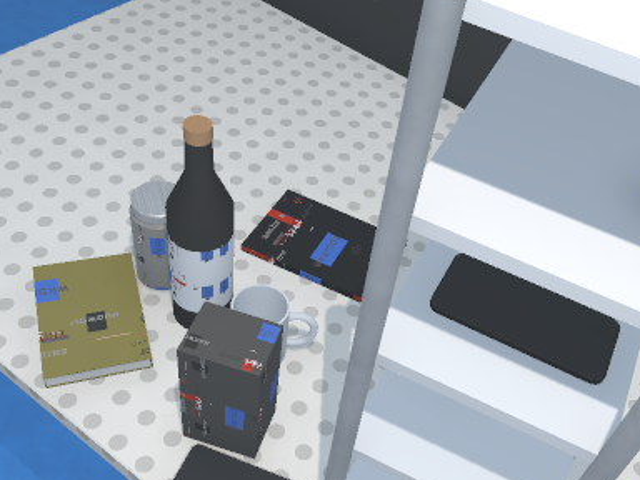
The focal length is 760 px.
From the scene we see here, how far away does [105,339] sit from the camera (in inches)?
36.90

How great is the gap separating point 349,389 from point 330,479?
158mm

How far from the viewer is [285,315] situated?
35.35 inches

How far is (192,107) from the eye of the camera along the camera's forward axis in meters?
1.302

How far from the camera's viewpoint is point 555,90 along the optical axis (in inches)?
23.67

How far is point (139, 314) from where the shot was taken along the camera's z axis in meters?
0.968

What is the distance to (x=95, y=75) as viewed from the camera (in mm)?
1335

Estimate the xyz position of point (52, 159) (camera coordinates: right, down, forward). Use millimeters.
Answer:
(-399, -120, 1179)

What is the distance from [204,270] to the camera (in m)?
0.896

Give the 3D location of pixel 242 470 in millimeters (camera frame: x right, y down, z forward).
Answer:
(-85, 256, 843)

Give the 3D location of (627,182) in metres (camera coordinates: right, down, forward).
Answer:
(0.220, -0.041, 0.528)

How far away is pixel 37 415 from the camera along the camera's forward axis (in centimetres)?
191.9

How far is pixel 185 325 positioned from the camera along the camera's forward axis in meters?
0.978
